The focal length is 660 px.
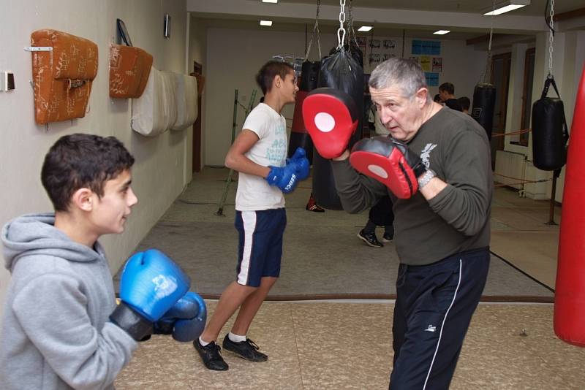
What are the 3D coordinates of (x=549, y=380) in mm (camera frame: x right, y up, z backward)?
(1183, -856, -3025)

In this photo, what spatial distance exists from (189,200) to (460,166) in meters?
6.42

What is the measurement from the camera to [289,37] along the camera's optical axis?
1224 cm

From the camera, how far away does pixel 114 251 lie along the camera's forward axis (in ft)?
14.4

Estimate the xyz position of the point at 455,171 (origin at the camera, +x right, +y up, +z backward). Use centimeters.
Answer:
(47, 7, -189)

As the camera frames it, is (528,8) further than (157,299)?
Yes

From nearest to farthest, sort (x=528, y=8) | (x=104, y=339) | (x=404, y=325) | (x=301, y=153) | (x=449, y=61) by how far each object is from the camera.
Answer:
(x=104, y=339) < (x=404, y=325) < (x=301, y=153) < (x=528, y=8) < (x=449, y=61)

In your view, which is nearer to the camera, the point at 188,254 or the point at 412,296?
the point at 412,296

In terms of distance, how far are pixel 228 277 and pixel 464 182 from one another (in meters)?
2.92

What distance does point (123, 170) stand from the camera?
1351 mm

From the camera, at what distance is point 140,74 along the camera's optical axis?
14.4 ft

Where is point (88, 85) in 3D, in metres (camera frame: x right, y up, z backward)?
(-1.01, 0.54, -3.23)

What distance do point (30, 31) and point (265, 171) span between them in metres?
1.14

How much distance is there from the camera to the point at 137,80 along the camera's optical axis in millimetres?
4352

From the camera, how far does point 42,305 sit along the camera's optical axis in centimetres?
120

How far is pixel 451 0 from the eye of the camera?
7617 millimetres

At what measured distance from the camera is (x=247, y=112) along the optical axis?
19.3ft

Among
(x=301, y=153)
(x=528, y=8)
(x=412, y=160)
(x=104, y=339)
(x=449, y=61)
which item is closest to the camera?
(x=104, y=339)

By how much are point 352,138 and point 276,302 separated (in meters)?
1.72

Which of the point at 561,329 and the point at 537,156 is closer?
the point at 561,329

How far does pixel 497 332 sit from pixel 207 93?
31.0 ft

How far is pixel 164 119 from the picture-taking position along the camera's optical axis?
526 cm

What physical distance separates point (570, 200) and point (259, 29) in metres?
10.4
